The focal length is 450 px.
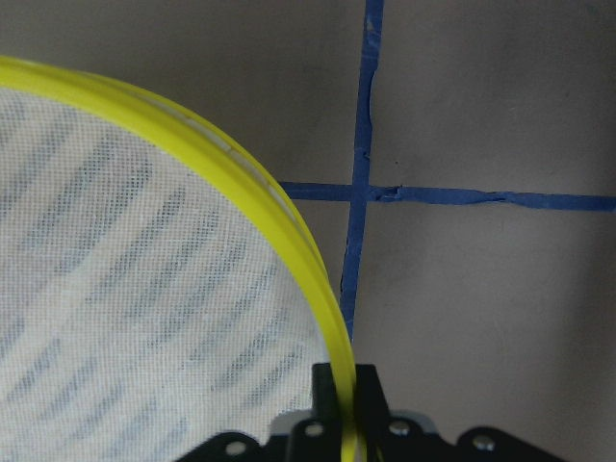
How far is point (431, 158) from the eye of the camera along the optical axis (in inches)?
10.44

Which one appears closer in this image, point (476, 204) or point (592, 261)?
point (476, 204)

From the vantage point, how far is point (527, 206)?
0.281 m

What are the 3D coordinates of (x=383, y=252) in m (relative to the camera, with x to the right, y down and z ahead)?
(0.046, 0.012, 0.277)

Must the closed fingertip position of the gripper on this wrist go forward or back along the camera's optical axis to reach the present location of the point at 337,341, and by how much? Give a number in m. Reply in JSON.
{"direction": "back", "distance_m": 0.032}

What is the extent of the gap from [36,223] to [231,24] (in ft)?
0.473

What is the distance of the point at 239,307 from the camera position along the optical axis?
156mm

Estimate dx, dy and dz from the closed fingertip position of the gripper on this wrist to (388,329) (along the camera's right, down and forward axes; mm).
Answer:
(39, 6, 131)

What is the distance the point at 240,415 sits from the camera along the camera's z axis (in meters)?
0.168

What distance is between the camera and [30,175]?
142 millimetres

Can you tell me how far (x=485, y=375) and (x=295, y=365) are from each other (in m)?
0.205

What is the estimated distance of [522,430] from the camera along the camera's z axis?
1.076 ft

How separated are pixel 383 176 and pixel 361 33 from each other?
80mm

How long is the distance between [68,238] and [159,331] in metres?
0.045

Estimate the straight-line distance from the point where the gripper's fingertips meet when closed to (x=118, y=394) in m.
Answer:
0.084

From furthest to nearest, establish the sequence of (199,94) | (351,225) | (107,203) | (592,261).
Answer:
(592,261)
(351,225)
(199,94)
(107,203)

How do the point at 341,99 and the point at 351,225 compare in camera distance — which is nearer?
the point at 341,99

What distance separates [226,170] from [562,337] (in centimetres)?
29.4

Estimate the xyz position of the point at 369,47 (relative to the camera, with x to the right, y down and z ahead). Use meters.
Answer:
(0.033, -0.101, 0.244)

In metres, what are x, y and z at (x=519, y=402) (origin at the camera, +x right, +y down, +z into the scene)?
(0.151, 0.123, 0.321)

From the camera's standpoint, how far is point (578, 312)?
307 millimetres

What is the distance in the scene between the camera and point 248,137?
0.249 m

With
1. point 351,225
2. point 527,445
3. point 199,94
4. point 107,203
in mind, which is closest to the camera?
point 527,445

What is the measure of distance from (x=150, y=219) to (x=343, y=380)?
0.268ft

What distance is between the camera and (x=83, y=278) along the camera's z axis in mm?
155

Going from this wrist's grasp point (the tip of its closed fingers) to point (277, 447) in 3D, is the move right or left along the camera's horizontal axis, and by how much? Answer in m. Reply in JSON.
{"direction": "left", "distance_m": 0.020}

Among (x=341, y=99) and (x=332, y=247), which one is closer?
(x=341, y=99)
